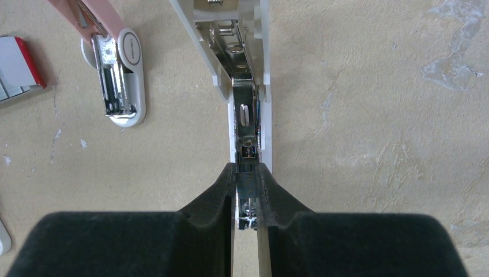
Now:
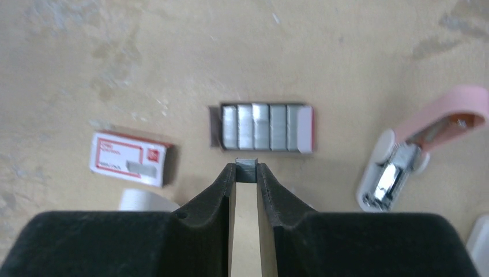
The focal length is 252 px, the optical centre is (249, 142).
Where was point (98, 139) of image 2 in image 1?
out of view
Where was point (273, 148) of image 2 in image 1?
[11, 94]
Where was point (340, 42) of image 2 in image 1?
out of view
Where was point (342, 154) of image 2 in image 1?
[84, 77]
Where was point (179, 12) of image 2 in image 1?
out of view
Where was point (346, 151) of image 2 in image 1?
[85, 72]
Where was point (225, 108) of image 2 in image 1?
out of view
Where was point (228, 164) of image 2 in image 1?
on the gripper
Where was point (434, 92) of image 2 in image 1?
out of view
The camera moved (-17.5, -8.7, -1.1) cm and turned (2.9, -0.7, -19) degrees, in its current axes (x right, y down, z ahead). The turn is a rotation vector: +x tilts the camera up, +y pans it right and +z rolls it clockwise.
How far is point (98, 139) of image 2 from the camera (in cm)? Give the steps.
In image 1: out of view, so can't triangulate
Estimated depth ≈ 21.6 cm
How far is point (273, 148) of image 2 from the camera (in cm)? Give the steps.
In image 1: (11, 94)
Lens distortion: small
Without the rotation = (11, 94) rotated by (-2.9, 0.7, 19) degrees = (46, 35)
Parallax in x = 46 - 273 = -227 px
Pixels from centre = 46 - 249 = -203 px
Depth = (focal length · move right - pixels from centre · move ahead) / parallax = (252 · (-17.5) - (-203) · (-1.1)) / (-227) = (-4410 - 223.3) / (-227) = -4633.3 / (-227) = 20.4 cm
